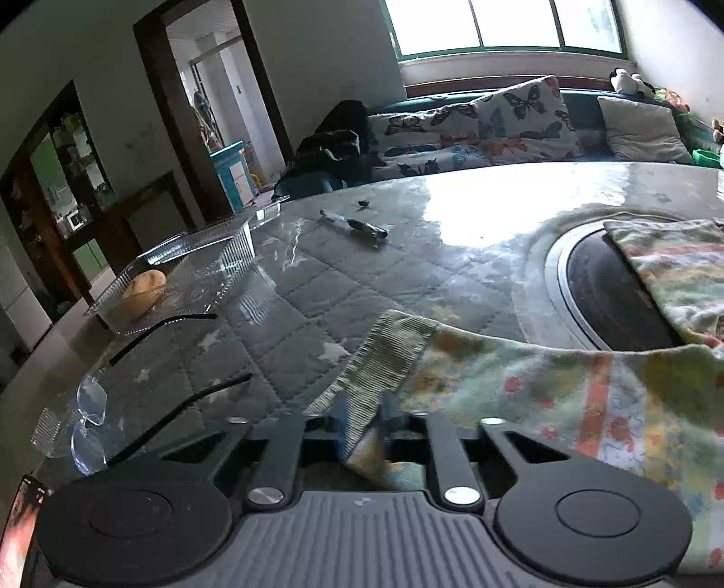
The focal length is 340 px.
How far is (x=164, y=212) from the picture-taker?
224.1cm

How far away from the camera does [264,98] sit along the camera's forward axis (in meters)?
1.72

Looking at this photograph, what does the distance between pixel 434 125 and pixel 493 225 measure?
5.033 ft

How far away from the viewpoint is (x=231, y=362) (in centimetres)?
23.7

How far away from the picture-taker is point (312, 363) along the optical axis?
216mm

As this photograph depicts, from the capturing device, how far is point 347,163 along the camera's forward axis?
1296 millimetres

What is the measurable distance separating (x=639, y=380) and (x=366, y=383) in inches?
5.94

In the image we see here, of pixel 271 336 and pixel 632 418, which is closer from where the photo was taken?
pixel 632 418

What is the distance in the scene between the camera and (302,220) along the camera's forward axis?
435mm

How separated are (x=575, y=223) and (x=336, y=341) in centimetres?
25.7

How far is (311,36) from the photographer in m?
1.43

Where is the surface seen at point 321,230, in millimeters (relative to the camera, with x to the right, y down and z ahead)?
(-50, -105, 389)

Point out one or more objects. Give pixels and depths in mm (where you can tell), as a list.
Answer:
- bread roll (142, 291): 352 mm
- clear plastic tray (190, 267)
- pen (355, 223): 355 mm
- garment (565, 398): 139 mm
- quilted star-print table cover (271, 316): 271 mm

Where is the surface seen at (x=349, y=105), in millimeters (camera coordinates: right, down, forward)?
(-78, -1144, 1550)

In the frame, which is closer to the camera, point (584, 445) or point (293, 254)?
point (584, 445)

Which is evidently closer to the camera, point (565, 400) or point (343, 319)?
point (565, 400)

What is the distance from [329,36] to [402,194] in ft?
5.90

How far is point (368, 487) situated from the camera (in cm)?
13.6
